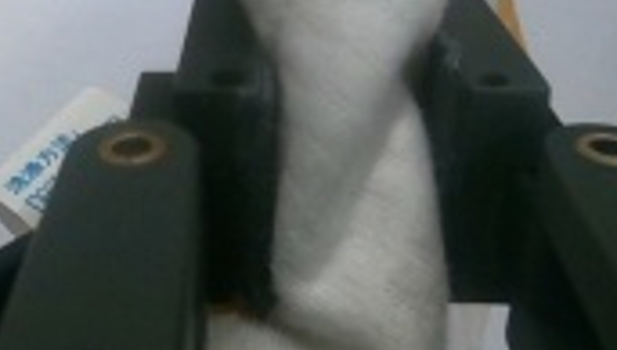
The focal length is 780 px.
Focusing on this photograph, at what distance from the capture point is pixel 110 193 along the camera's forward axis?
0.233 ft

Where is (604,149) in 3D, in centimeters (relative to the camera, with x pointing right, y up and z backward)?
(3.0, 0.3, -8.2)

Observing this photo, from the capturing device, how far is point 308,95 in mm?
88

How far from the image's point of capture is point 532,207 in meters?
0.09

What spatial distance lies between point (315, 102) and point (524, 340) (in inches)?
1.40

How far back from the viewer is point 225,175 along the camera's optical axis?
85 mm

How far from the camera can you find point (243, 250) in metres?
0.09

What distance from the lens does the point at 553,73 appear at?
0.44m

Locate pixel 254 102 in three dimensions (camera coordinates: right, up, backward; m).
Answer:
(-0.006, 0.008, -0.083)

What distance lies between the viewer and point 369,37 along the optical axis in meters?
0.09

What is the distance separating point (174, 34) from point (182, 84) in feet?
1.12

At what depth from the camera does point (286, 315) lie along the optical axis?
0.287ft

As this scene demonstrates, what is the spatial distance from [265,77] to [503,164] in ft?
0.09

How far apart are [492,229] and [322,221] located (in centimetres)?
2.0

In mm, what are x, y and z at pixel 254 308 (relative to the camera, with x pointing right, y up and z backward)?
(-6, -15, -90)

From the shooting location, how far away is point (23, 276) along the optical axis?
0.202 ft
